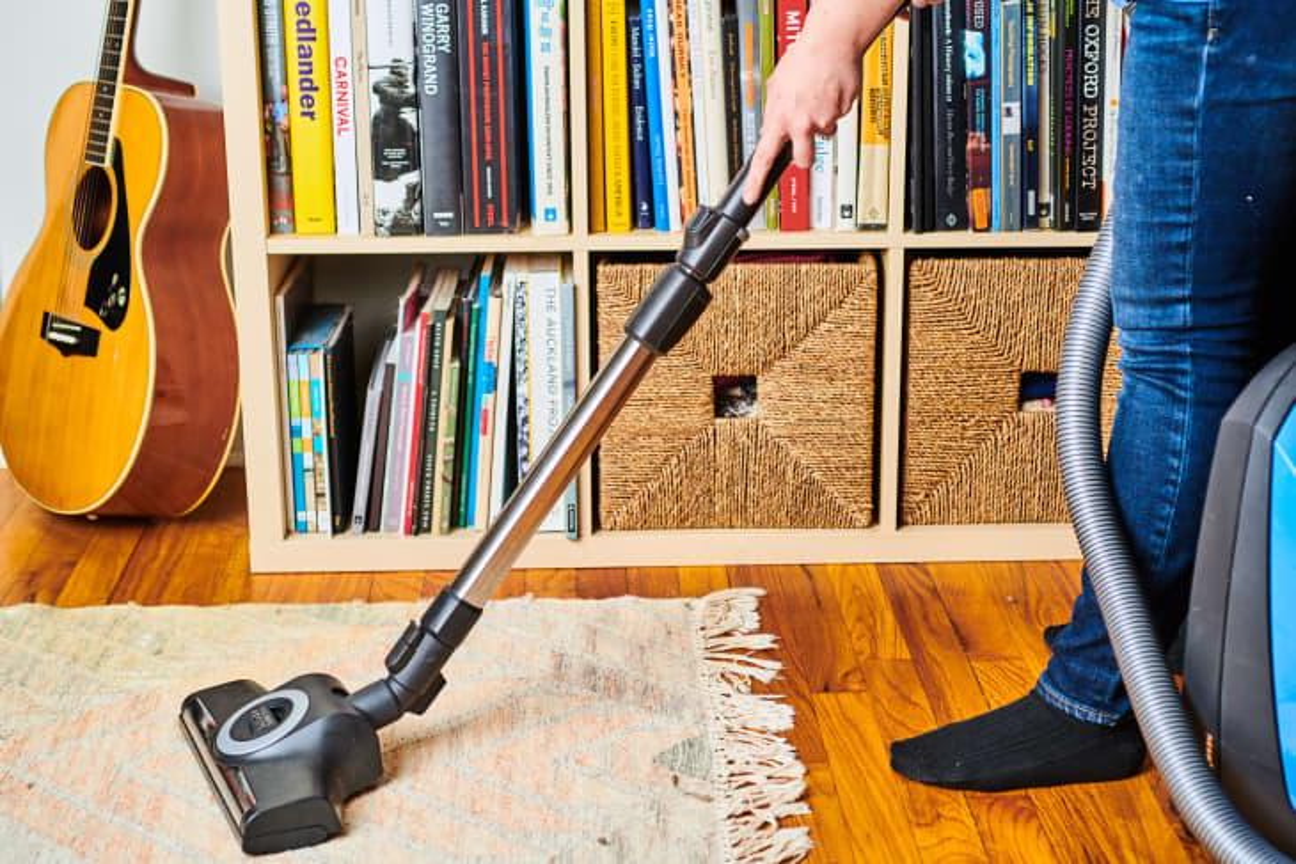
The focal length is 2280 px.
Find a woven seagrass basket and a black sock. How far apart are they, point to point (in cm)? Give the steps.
Woven seagrass basket: at (785, 424), depth: about 279.6 cm
Black sock: at (1019, 751), depth: about 225.5 cm
Gap in the image plane: about 38.1 cm
Depth gap = 279.6 - 225.5 = 54.1 cm
Total distance = sqrt(gap in the image plane^2 + depth gap^2) = sqrt(38.1^2 + 54.1^2) = 66.2 cm
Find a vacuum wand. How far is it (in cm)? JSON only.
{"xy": [570, 447], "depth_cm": 218.6}
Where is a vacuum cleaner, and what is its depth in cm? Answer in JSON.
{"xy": [339, 726], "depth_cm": 220.3}
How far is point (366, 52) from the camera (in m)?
2.68
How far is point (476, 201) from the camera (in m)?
2.73
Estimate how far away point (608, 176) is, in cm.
274.6
